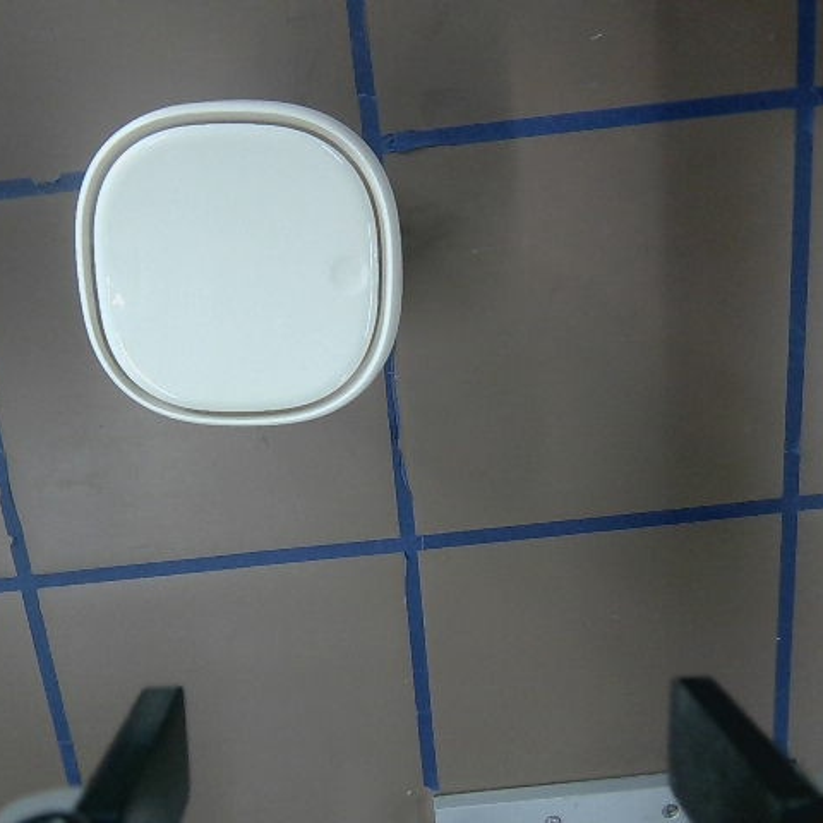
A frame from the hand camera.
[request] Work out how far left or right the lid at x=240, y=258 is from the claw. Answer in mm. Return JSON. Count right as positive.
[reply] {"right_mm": -62}
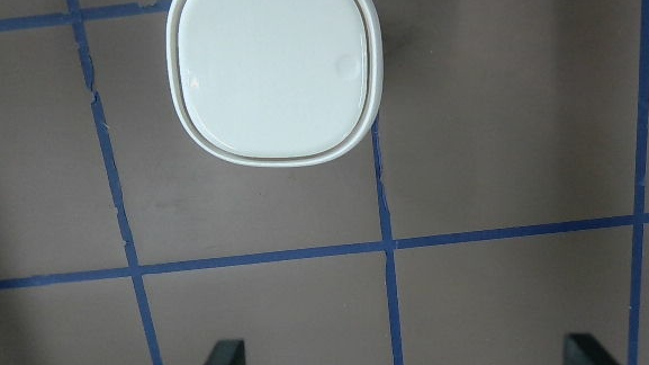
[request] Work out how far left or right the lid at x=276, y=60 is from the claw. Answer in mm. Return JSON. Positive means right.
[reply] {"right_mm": -64}
